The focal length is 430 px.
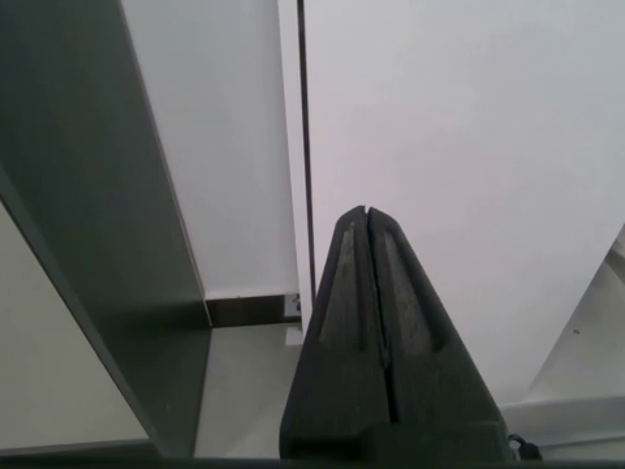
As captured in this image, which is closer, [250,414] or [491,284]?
[491,284]

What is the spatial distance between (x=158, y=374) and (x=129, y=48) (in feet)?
1.162

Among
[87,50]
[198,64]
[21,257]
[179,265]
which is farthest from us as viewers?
[179,265]

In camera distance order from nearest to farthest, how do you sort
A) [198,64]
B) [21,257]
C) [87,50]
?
[21,257] → [87,50] → [198,64]

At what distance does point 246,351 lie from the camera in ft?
2.385

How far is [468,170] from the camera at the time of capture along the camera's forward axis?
269 mm

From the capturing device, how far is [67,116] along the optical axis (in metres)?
0.331

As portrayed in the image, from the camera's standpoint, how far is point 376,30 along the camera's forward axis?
0.688 feet

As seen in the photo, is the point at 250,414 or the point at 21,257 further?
the point at 250,414

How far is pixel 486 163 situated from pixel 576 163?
62 millimetres

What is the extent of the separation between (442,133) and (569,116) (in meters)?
0.077

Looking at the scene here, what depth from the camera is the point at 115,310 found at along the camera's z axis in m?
0.396

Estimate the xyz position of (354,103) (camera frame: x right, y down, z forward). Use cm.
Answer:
(2.3, -7.1, 23.4)

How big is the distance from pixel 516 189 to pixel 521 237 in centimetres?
4.9

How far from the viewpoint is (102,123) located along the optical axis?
38.6cm

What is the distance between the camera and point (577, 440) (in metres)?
0.591

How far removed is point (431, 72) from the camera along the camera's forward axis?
0.738 feet

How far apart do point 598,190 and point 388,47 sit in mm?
186

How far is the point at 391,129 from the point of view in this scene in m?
0.246

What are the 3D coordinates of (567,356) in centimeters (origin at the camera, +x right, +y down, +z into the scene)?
(33.0, 15.8, 53.8)

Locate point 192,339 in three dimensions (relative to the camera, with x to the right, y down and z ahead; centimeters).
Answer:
(-17.6, 15.4, 63.8)

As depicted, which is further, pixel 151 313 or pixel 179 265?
pixel 179 265

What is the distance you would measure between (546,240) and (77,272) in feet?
1.171
